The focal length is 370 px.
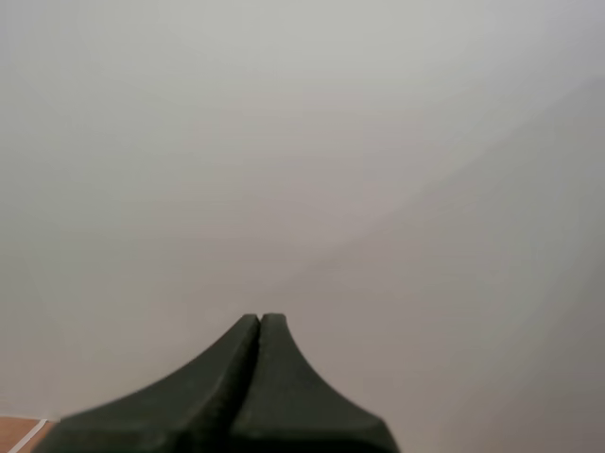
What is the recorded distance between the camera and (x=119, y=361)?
1.783ft

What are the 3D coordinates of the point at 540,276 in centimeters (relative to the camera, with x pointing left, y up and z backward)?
(-29.8, -5.8, -45.9)

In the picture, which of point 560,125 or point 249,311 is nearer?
point 560,125

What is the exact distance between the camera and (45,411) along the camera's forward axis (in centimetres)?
57.6

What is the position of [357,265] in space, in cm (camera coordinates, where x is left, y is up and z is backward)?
(-6.9, -4.6, -47.7)

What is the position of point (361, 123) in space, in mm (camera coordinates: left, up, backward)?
(-67, 127, -432)

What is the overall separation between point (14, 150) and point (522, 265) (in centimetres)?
67.1

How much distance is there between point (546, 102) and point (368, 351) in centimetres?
37.7

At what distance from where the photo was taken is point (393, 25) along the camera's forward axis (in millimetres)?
404

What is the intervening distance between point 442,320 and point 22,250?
59.0cm

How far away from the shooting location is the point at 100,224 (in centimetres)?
49.3

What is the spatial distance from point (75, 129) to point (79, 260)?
0.588ft

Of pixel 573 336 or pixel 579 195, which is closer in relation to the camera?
pixel 579 195

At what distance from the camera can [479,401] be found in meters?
0.509

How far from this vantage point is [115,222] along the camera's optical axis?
1.608ft

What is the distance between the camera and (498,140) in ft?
1.395

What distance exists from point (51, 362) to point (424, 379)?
556 millimetres

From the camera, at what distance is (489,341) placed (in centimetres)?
48.7

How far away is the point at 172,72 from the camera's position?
1.420ft

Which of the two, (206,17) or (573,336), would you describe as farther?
(573,336)

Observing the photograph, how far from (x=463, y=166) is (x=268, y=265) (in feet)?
0.893
